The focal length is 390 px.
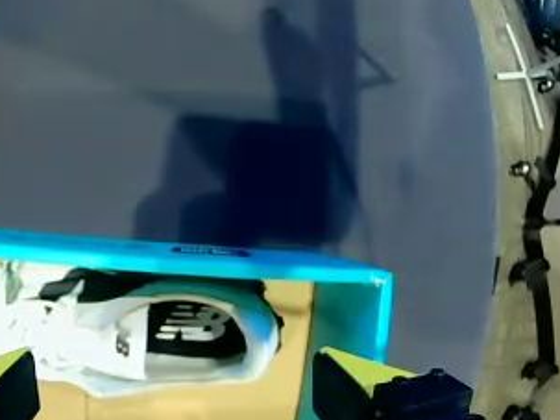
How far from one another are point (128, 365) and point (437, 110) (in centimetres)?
39.6

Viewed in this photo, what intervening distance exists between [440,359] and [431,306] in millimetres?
69

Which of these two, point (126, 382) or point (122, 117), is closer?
point (126, 382)

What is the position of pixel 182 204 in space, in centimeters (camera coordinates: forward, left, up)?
(34.8, 8.9, 0.5)

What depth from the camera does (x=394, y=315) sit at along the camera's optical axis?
1.285 ft

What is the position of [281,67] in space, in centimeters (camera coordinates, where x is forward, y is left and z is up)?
(37.4, -0.7, 14.1)

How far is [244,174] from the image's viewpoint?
36.1 cm

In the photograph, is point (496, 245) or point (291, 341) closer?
point (291, 341)

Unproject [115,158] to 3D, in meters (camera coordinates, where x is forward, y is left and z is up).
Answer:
(0.335, 0.150, 0.048)

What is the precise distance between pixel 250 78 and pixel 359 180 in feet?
0.48

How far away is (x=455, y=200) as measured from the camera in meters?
0.41

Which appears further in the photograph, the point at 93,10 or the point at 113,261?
the point at 93,10

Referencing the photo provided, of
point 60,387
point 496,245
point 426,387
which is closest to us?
point 426,387

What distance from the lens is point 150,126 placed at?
0.34 meters

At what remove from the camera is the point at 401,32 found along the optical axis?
0.41 metres

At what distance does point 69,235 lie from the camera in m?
0.31

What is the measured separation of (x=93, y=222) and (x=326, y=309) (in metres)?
0.23

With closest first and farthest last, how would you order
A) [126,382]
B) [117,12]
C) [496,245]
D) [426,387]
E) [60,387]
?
[426,387] < [126,382] < [60,387] < [117,12] < [496,245]

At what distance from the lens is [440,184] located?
409mm

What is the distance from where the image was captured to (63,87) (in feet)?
1.07

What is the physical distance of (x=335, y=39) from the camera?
38.9cm

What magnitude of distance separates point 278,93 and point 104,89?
0.17m

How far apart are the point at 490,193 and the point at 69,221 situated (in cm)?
46.6
